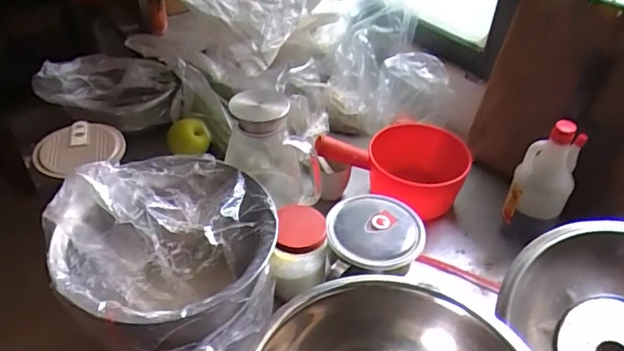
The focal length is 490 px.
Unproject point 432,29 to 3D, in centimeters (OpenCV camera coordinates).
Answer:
(25.9, -31.5, 104.6)

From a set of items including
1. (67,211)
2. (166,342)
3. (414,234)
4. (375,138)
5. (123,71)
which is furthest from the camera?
(123,71)

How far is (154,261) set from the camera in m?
0.667

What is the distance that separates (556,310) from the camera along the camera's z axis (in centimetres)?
67.1

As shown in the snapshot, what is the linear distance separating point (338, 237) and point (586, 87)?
478mm

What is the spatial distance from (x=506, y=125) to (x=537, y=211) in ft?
0.632

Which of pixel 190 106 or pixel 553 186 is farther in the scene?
pixel 190 106

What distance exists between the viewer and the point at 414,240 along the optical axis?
70.9cm

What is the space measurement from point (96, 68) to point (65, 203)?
48.8 cm

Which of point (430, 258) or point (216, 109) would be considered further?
point (216, 109)

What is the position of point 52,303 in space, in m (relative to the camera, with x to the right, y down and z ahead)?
(-0.990, 0.489, 1.861)

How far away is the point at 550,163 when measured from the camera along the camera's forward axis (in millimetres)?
735

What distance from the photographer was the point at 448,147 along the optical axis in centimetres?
85.1

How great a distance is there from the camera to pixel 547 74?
83.9 cm

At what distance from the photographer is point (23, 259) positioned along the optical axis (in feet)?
6.000

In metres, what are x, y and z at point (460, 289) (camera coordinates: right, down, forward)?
(0.235, 0.180, 0.769)

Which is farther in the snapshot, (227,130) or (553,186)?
(227,130)

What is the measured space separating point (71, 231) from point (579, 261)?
0.688m

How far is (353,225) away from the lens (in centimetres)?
72.8

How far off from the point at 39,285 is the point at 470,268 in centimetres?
166.3

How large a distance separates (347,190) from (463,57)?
1.298 ft

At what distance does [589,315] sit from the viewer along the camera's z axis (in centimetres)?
68.1

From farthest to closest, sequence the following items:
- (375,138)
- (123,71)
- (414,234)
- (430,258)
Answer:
(123,71)
(375,138)
(430,258)
(414,234)
